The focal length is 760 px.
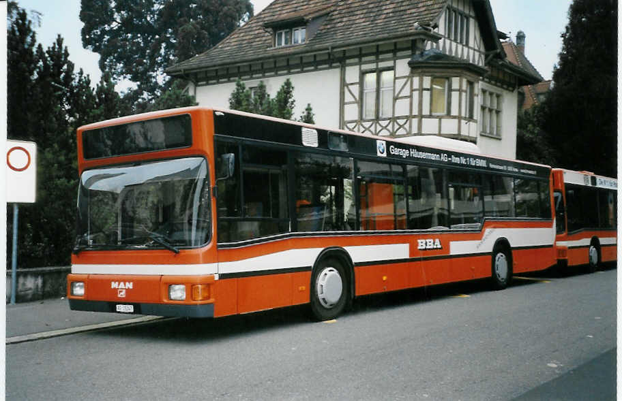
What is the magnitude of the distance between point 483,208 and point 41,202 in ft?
25.6

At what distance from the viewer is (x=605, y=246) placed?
19750 millimetres

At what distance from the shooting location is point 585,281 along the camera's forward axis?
650 inches

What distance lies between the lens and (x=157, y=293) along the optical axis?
27.3 feet

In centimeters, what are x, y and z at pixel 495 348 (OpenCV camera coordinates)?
(192, 155, 794)

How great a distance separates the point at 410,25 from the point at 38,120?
15737 mm

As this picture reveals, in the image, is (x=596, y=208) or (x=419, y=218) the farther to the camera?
(x=596, y=208)

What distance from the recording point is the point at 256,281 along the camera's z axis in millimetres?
8914

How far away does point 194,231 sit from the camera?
27.2 ft

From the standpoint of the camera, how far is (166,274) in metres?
8.33

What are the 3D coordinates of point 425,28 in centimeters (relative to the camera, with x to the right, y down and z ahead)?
(373, -557, 2470)

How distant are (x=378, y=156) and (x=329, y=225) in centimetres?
168

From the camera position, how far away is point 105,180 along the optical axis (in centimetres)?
905

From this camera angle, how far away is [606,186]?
19.7 metres

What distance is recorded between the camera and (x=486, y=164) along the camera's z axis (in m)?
14.5

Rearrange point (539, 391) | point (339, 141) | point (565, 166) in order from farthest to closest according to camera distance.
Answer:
point (565, 166) → point (339, 141) → point (539, 391)

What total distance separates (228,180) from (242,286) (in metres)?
1.23

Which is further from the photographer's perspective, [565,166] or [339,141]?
[565,166]

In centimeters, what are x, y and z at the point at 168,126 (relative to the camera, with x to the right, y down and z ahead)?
(-161, -83, 863)

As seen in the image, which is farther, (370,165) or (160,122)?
(370,165)

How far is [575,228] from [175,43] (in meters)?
10.7

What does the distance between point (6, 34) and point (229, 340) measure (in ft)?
14.7

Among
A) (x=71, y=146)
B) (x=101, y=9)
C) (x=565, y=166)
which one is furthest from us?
(x=565, y=166)
